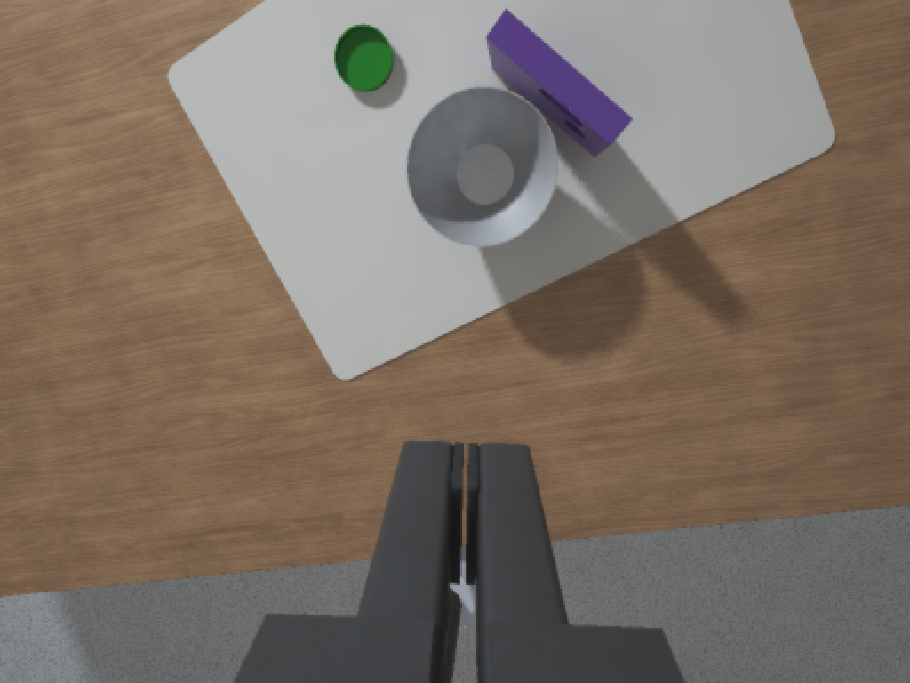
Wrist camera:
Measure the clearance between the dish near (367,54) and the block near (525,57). 92 millimeters.
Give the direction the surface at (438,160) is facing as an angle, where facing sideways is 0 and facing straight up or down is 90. 34°.
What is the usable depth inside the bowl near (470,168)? 59 millimeters.
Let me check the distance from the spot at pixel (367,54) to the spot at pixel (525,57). 172 millimeters.
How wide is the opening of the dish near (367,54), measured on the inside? 52 millimeters.
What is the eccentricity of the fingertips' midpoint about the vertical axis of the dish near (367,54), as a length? 245 millimeters.
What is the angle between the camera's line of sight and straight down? 16°.
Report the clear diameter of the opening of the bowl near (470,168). 128 millimeters.
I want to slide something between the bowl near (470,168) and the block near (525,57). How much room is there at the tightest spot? 10 millimeters.
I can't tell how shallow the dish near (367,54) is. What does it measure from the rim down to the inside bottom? 7 millimeters.
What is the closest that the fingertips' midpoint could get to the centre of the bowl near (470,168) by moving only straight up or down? 102 millimeters.
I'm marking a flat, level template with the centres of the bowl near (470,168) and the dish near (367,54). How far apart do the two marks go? 155 millimeters.
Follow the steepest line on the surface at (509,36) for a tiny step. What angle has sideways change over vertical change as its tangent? 90°.
